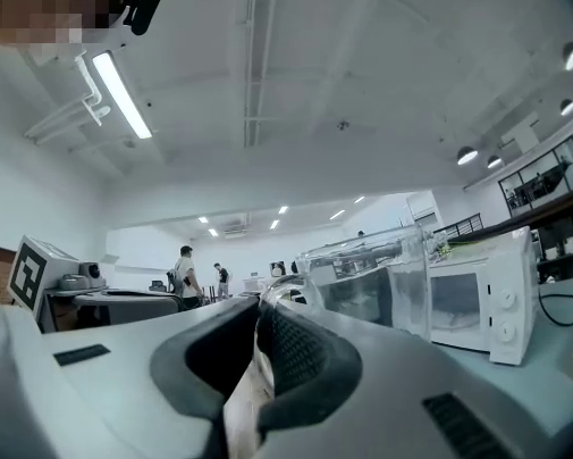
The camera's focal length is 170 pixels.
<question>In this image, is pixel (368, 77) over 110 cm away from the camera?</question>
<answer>Yes</answer>
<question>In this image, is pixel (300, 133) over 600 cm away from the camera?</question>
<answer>No</answer>
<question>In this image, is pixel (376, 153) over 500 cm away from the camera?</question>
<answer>No</answer>
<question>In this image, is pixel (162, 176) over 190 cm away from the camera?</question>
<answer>Yes</answer>
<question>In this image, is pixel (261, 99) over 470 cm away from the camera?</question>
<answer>No</answer>
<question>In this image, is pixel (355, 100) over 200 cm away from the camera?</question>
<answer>Yes</answer>
